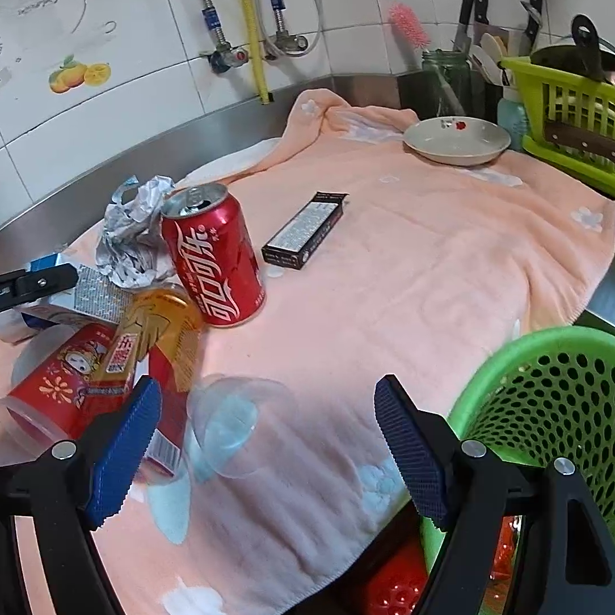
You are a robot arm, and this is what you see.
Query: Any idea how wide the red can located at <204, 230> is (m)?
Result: 0.062 meters
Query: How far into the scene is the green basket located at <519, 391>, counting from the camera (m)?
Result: 0.260 meters
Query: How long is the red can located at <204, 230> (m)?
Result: 0.119 meters
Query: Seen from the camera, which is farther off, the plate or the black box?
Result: The plate
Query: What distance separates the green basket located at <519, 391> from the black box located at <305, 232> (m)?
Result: 0.275 meters
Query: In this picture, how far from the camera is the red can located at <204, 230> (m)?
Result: 0.241 meters
